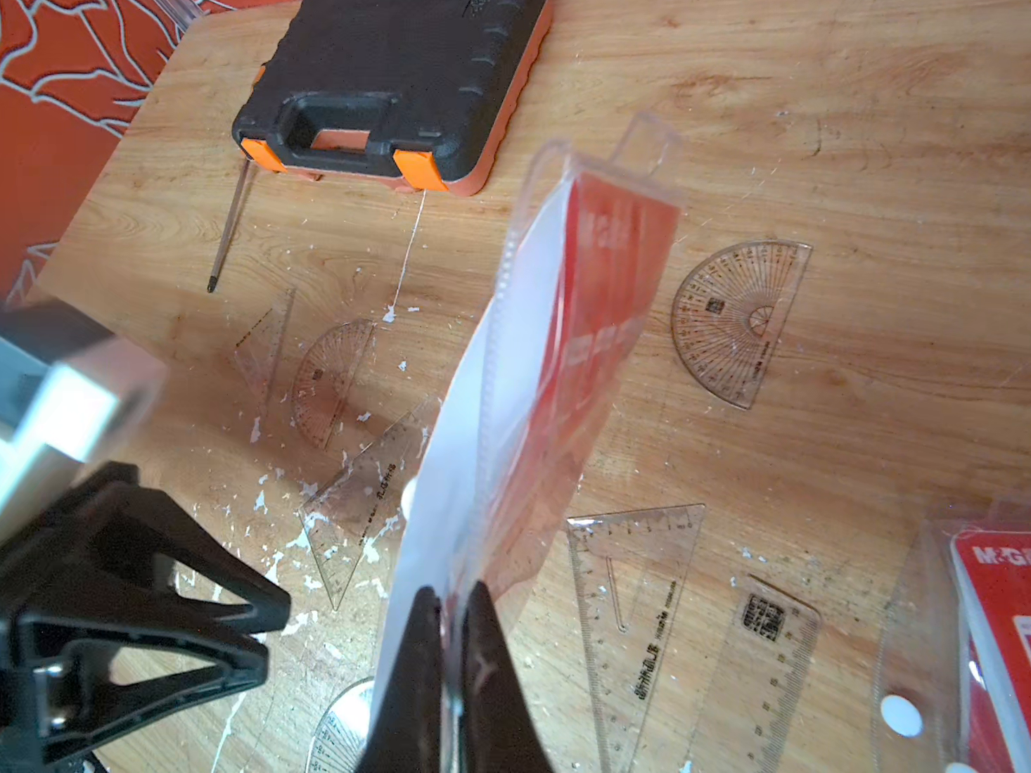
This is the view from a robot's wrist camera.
Where would you grab the protractor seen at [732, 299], its right or left side, to pull it in toward the middle of the image? Format: JSON -> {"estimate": "left"}
Which image half, right or left, should the arm drop a lid in so it shares a side with the protractor? Format: JSON -> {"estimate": "right"}
